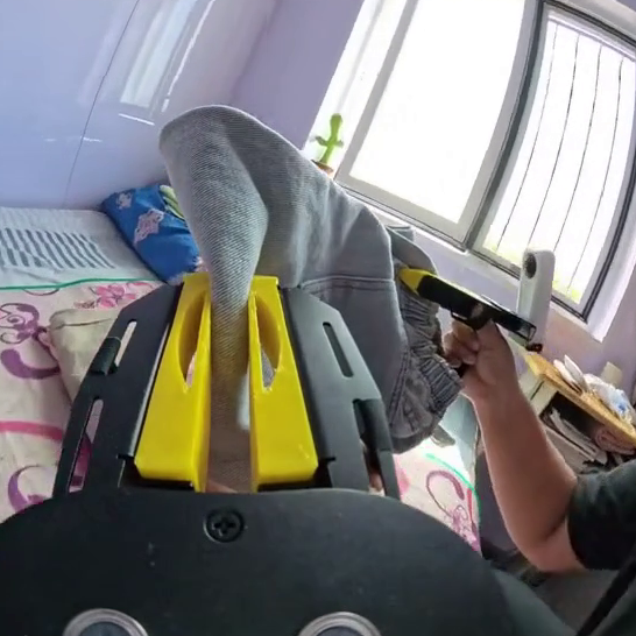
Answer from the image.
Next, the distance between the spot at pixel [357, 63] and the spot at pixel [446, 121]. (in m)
0.62m.
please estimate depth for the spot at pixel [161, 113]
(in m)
1.31m.
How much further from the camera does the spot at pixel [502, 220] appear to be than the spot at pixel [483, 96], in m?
0.28m.
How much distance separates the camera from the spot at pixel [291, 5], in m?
1.42m.
